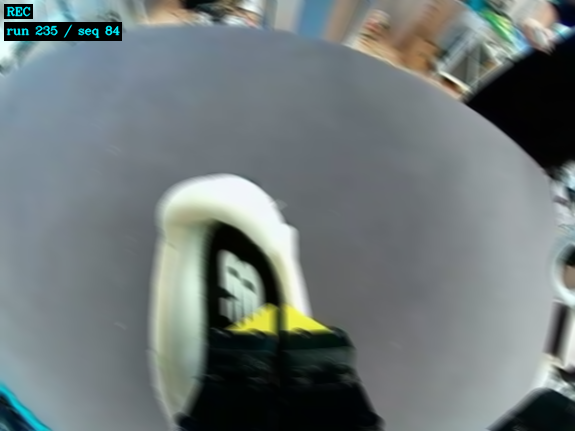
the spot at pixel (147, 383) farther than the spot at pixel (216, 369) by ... 3in
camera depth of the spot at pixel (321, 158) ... 9in
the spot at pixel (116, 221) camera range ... 7in
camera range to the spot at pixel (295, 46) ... 10in
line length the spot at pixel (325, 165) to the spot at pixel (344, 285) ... 4in
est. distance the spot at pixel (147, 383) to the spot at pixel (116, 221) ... 6in
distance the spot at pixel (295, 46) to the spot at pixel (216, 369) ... 13in
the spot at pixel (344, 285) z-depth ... 8in
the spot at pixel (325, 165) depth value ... 9in
